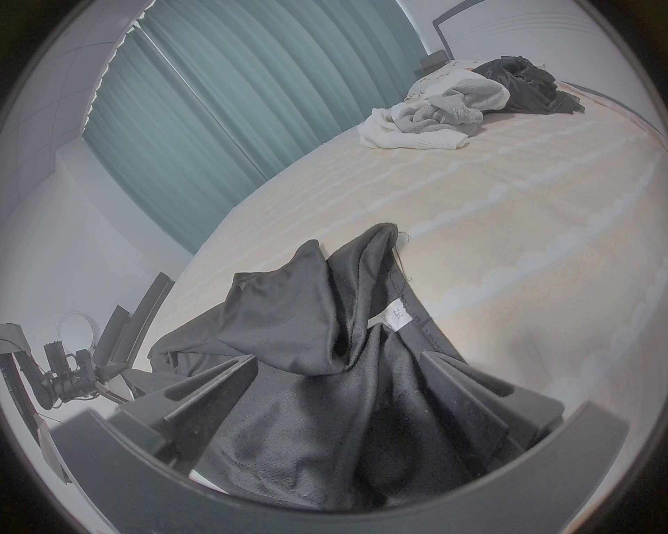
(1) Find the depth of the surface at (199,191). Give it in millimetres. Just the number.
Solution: 1552
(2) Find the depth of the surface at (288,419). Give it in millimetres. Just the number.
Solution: 88
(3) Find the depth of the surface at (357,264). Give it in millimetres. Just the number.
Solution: 135
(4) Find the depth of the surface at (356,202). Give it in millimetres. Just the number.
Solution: 248
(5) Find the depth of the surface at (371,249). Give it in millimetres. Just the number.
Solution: 138
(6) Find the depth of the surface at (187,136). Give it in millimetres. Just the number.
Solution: 1127
